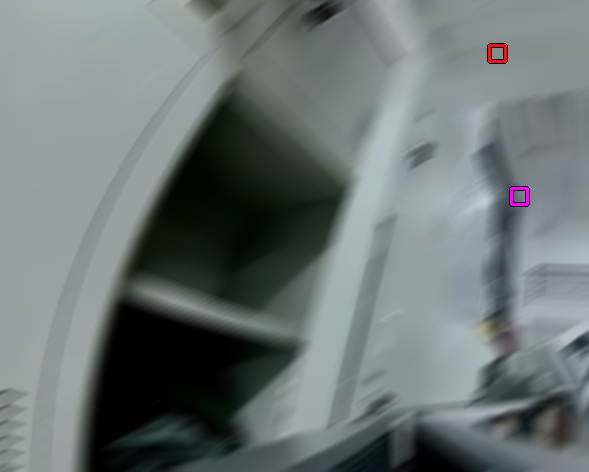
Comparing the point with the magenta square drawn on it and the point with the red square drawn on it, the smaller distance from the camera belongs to the point with the red square drawn on it.
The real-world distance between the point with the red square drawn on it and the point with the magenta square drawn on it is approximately 446.2 centimetres.
